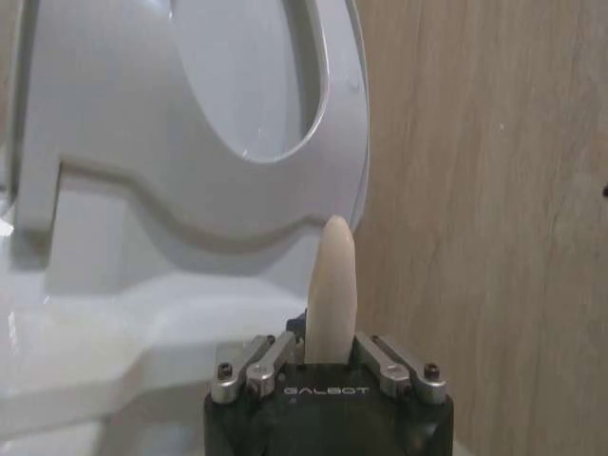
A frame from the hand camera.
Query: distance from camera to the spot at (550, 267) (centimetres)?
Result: 48.2 cm
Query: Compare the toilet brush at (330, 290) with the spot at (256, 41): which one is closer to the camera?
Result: the toilet brush at (330, 290)
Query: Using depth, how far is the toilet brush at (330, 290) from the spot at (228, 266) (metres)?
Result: 0.249 m
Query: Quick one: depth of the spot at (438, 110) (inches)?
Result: 25.8 in
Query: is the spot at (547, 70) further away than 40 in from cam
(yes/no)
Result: no
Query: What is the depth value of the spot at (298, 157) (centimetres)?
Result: 36.9 cm
